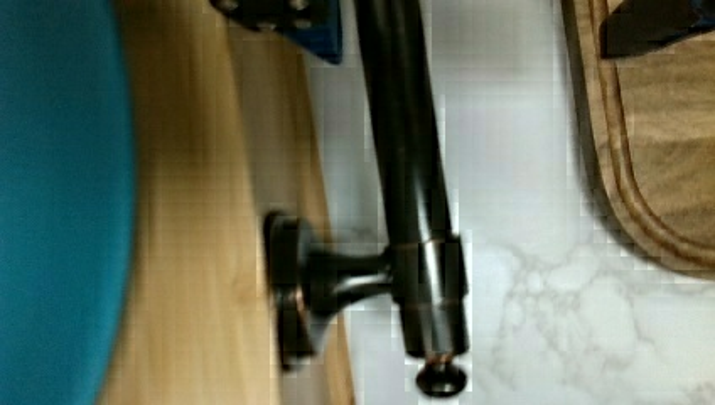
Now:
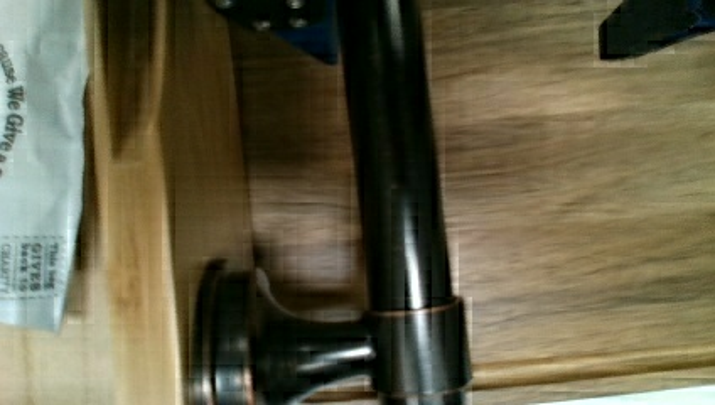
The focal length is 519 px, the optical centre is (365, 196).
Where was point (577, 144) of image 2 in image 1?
out of view
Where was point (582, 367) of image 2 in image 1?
out of view
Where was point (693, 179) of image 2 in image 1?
out of view
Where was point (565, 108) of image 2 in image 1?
out of view
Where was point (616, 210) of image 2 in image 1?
out of view
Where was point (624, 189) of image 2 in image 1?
out of view
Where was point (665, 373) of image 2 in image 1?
out of view
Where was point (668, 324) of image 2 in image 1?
out of view
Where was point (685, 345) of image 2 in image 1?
out of view
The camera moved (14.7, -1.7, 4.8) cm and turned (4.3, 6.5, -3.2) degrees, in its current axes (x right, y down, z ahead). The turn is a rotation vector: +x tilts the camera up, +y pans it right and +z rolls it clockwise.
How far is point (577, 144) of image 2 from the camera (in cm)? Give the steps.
In image 1: out of view, so can't triangulate
Estimated depth ≈ 20.3 cm
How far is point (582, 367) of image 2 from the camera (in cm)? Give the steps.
In image 1: out of view, so can't triangulate
Estimated depth ≈ 20.0 cm
